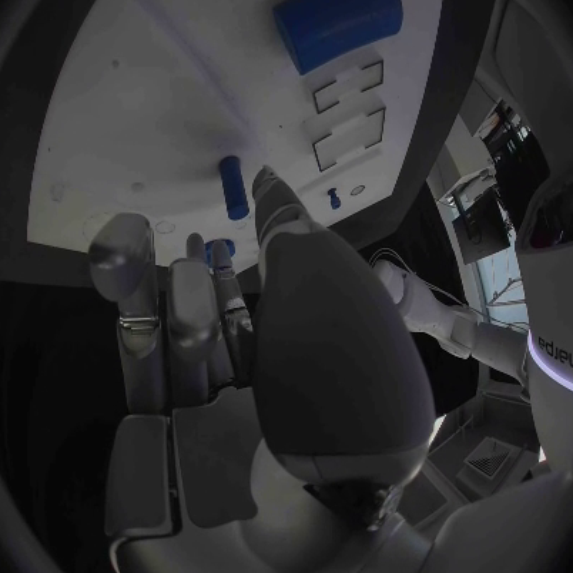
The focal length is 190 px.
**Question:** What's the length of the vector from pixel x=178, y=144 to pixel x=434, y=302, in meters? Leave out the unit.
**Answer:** 0.575

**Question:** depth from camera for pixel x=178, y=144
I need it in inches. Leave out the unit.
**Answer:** 3.8

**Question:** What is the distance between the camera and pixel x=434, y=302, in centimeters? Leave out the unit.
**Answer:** 42.6

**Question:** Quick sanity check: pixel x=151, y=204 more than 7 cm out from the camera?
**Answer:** yes

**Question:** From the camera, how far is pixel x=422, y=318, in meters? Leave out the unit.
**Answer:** 0.416

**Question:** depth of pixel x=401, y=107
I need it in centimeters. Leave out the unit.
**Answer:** 14.0

